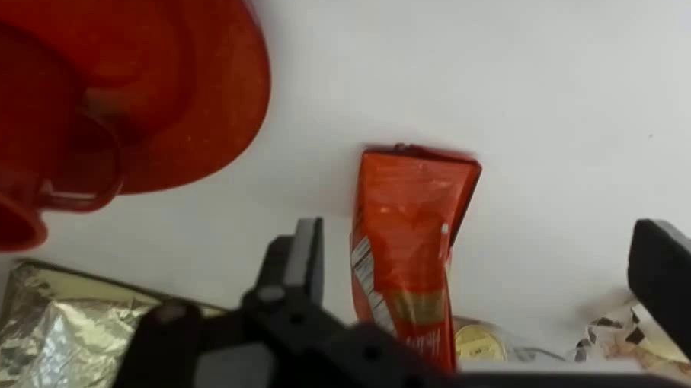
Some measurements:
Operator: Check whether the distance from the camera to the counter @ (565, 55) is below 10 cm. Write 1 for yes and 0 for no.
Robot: 0
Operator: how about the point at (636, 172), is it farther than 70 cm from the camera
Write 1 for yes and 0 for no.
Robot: 0
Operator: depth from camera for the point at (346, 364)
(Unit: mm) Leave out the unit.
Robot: 90
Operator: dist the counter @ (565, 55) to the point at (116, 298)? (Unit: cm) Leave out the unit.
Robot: 46.3
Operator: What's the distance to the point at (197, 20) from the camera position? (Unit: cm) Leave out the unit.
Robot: 23.0
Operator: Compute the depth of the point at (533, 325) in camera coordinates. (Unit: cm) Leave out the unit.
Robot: 56.8
